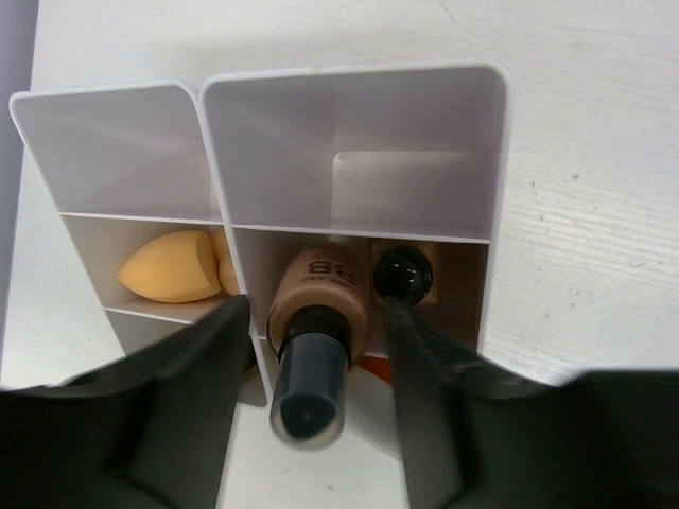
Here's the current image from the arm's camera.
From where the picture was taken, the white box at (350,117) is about 17.3 cm away.
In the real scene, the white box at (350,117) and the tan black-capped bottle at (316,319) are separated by 8.9 cm, point to point.
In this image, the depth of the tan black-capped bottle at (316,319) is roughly 13.1 cm.
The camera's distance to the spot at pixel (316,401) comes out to 10.2 cm.
